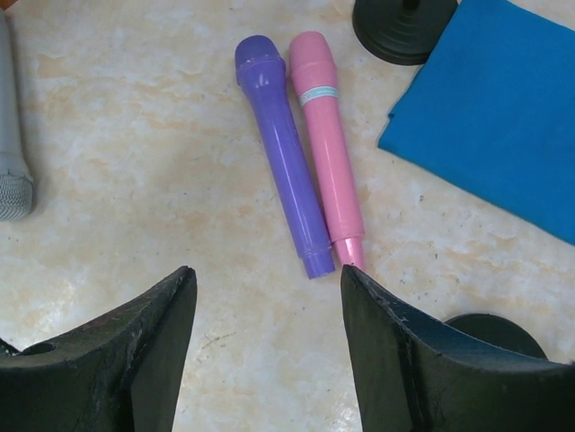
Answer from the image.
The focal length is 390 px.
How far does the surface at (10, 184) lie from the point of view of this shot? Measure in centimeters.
~33.1 centimeters.
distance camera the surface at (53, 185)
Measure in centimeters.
~37.1 centimeters.
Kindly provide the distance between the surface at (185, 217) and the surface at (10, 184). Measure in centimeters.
~15.2 centimeters.
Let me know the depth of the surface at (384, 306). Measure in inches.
~4.0 inches.
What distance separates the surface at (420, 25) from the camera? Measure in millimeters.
~401 millimeters.
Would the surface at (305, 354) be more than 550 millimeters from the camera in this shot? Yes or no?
No.
